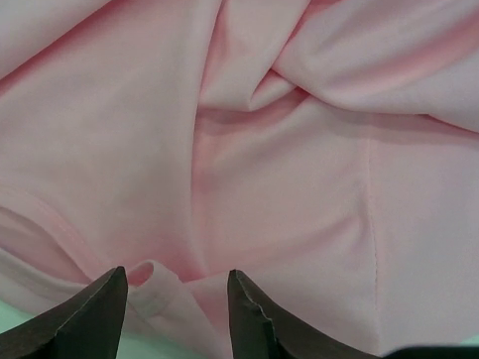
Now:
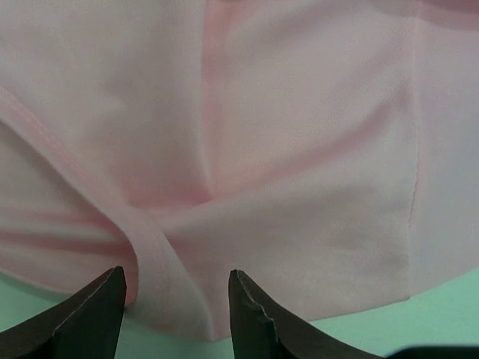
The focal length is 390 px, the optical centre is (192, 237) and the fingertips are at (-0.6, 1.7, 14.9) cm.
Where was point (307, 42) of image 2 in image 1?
[279, 161]
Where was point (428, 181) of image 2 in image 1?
[390, 270]
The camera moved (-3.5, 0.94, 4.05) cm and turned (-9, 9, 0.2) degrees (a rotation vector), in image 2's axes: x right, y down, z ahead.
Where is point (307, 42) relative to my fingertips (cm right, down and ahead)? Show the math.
Match in image 1: (279, 161)
Lens distortion: small
With the camera's turn undone = (279, 161) rotated by (9, -9, -0.2) degrees = (218, 97)
Disparity in x = 218 - 307 = -89 px
Pixels from centre = 218 - 192 = 26 px
Depth = (focal length * move right - pixels from centre * move ahead) / disparity = (390 * (-3.5) - 26 * 4.05) / (-89) = (-1365 - 105.3) / (-89) = -1470.3 / (-89) = 16.5 cm
Right of the camera = (x - centre x) * depth / focal length = (307 - 192) * 16.5 / 390 = 4.9 cm
Down from the camera = (y - centre y) * depth / focal length = (42 - 237) * 16.5 / 390 = -8.2 cm
Offset = (right, down, depth) - fingertips = (4.9, -8.2, 16.5) - (-0.6, 1.7, 14.9) = (5.5, -9.9, 1.6) cm
Between the fingers? no
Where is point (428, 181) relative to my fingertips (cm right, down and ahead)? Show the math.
Match in image 1: (390, 270)
Lens distortion: small
With the camera's turn undone = (390, 270) rotated by (9, -9, -0.2) degrees = (318, 208)
Disparity in x = 318 - 428 = -110 px
Pixels from centre = 318 - 192 = 126 px
Depth = (focal length * move right - pixels from centre * move ahead) / disparity = (390 * (-3.5) - 126 * 4.05) / (-110) = (-1365 - 510.3) / (-110) = -1875.3 / (-110) = 17.0 cm
Right of the camera = (x - centre x) * depth / focal length = (428 - 192) * 17.0 / 390 = 10.3 cm
Down from the camera = (y - centre y) * depth / focal length = (181 - 237) * 17.0 / 390 = -2.4 cm
Offset = (right, down, depth) - fingertips = (10.3, -2.4, 17.0) - (-0.6, 1.7, 14.9) = (10.9, -4.1, 2.1) cm
Between the fingers? no
